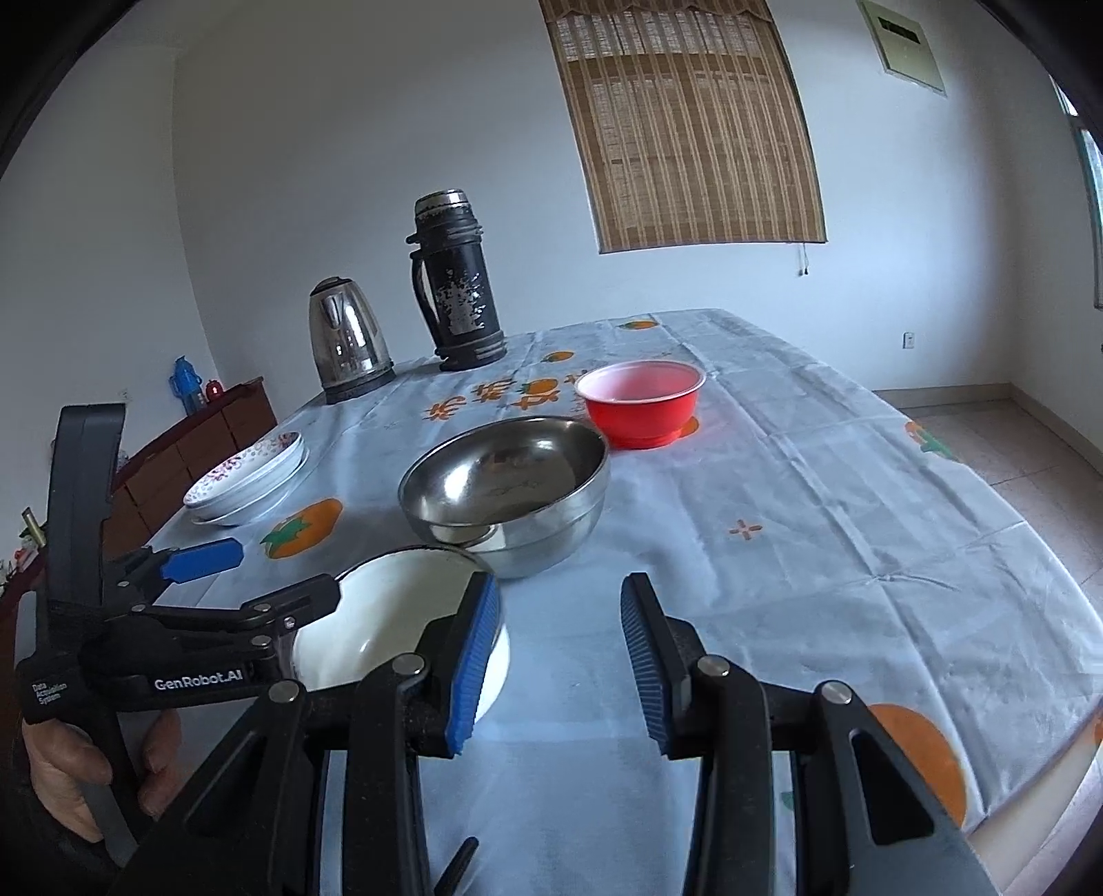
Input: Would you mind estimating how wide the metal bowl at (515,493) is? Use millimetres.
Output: approximately 114 millimetres
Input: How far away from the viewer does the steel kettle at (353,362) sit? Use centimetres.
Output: approximately 75.1 centimetres
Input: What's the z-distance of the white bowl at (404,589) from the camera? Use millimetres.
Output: approximately 216 millimetres
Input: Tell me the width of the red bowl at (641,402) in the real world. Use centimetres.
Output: approximately 8.9 centimetres
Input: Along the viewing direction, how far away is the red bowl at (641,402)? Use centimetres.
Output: approximately 31.7 centimetres
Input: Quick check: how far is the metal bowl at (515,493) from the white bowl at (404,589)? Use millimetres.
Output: approximately 94 millimetres
